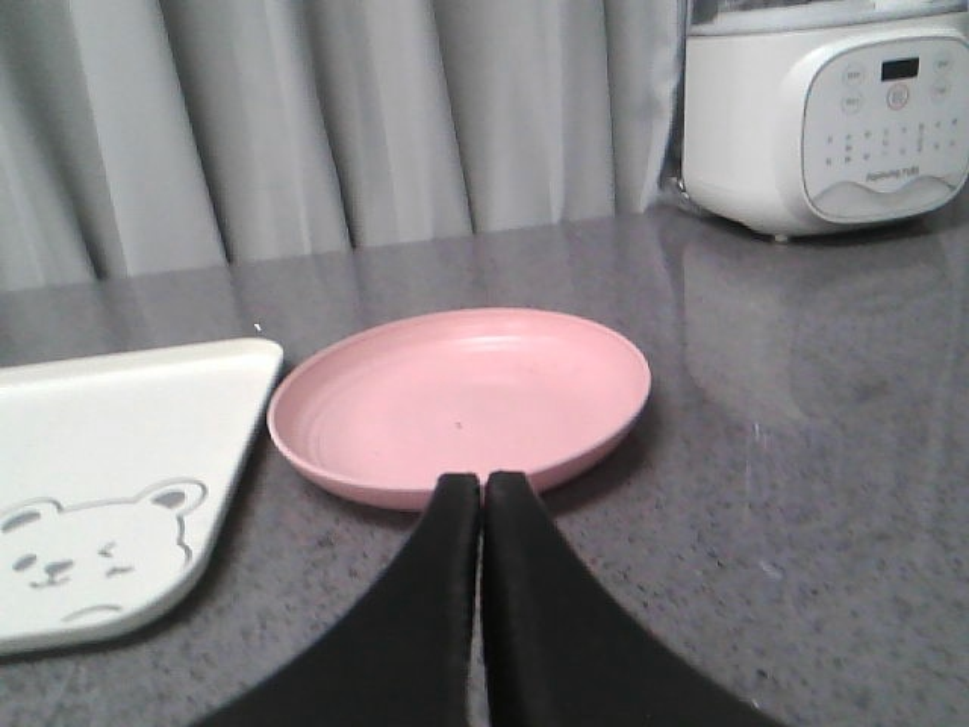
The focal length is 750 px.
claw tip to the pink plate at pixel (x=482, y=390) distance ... 31.1 cm
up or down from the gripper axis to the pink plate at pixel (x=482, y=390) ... down
